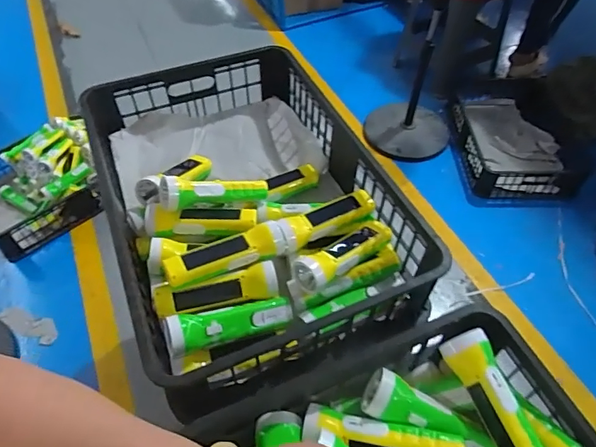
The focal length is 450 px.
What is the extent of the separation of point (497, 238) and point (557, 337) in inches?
16.91

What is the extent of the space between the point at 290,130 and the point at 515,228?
4.082ft

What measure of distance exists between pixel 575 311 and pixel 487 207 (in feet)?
1.681

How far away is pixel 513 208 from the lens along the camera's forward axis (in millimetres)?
1810

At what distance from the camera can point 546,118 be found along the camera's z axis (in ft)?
7.162

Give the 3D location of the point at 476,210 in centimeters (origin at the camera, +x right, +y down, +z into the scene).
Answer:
(75.1, -5.4, 187.5)

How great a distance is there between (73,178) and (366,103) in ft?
4.610

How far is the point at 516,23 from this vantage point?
7.312 feet

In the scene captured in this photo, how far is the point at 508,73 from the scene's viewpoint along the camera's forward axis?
7.849ft

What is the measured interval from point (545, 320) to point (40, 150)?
77.78 inches

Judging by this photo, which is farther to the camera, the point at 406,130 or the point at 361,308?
the point at 406,130

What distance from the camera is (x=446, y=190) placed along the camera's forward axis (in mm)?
1938

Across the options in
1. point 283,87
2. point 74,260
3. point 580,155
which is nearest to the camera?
point 283,87

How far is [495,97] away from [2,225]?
229.1 centimetres

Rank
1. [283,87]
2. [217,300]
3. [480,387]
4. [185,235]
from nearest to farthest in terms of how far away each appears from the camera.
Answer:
[480,387] → [217,300] → [185,235] → [283,87]

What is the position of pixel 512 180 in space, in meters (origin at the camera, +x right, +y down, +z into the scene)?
(0.865, -0.174, 1.797)

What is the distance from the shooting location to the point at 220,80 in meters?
0.938

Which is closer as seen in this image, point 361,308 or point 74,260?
point 361,308

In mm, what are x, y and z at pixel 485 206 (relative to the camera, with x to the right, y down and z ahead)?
(782, -72, 1859)

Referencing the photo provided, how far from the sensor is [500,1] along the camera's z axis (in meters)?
2.119

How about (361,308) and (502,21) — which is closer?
(361,308)

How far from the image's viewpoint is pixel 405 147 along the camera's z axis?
2.035 m

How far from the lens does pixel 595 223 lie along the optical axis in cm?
170.9
